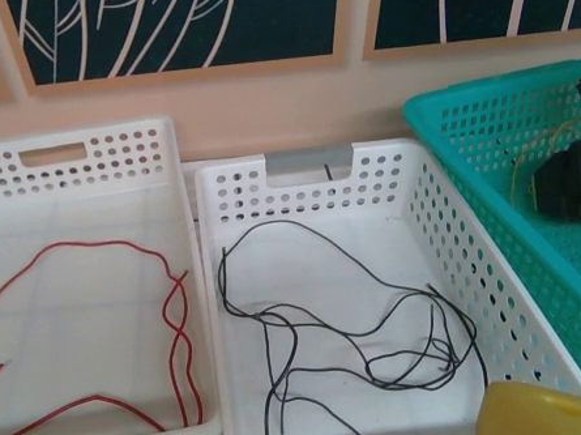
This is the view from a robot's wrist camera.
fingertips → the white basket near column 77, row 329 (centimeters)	37
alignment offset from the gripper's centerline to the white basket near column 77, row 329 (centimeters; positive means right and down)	[-12, 21]
